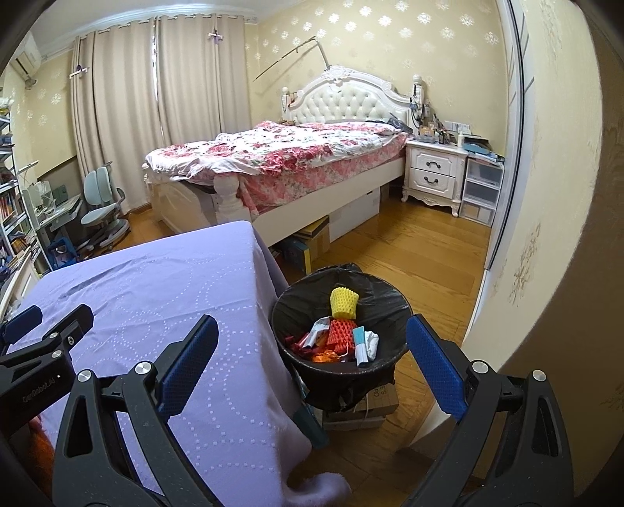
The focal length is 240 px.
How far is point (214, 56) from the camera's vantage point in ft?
7.361

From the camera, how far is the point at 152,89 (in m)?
1.900

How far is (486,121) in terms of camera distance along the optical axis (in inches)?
58.56

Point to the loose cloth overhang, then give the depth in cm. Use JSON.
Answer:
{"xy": [265, 364], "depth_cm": 22.9}

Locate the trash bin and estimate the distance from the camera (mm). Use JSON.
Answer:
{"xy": [394, 312], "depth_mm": 450}

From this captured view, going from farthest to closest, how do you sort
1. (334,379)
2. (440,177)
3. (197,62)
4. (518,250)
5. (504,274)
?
(197,62) > (440,177) > (504,274) > (518,250) > (334,379)

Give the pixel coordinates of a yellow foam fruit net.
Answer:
[344,302]

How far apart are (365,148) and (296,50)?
2.313 m

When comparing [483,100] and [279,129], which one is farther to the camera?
[279,129]

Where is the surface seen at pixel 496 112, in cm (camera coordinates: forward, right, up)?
(138.4, 161.5, 122.3)

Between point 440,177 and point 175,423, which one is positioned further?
point 440,177

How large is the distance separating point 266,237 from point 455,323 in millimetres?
935

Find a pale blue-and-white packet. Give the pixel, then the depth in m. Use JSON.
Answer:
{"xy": [361, 343], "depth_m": 0.405}

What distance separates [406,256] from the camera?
1.364m

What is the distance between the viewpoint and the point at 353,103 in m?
2.210

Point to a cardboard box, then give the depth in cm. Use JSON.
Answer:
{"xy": [374, 406], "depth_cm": 50.5}

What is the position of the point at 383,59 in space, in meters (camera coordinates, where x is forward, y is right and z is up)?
(1.811, 0.726, 1.971)

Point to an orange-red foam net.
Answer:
[340,332]

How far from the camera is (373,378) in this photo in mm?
367

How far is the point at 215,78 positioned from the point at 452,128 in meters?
2.957

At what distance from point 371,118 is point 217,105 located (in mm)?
2063

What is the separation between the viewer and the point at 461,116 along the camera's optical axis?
163.2cm

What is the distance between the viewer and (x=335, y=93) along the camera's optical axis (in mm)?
2285
